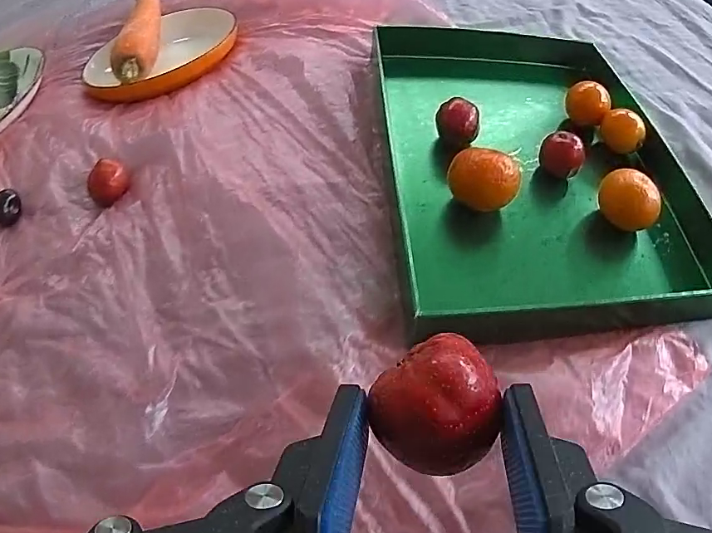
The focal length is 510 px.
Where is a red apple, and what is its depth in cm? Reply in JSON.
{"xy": [436, 416], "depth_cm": 10.8}
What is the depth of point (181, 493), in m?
0.207
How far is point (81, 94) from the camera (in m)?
0.408
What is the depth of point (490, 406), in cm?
11.4
